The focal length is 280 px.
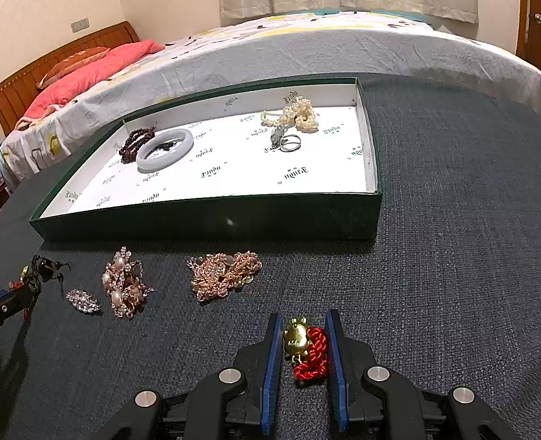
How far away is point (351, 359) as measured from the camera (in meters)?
0.081

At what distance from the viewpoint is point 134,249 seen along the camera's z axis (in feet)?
0.629

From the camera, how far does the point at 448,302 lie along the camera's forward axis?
115mm

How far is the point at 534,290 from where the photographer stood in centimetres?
10.2

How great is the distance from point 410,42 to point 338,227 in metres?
0.452

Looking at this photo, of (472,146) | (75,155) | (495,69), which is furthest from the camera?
(75,155)

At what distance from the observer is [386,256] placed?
0.144 metres

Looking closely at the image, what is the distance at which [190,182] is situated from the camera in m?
0.237

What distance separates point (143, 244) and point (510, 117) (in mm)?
477

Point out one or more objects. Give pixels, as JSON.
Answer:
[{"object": "ring", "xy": [288, 142]}]

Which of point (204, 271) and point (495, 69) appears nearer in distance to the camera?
point (204, 271)

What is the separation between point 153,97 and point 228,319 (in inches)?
24.44

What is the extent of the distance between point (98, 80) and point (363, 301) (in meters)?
1.502

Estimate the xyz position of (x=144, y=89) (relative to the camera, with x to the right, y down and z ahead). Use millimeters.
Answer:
(-313, -323, 581)

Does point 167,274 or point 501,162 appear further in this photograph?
point 501,162

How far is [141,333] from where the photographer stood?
5.48 inches

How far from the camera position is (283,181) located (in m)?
0.208

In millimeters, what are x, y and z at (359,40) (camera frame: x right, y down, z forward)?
(146, -330, 412)
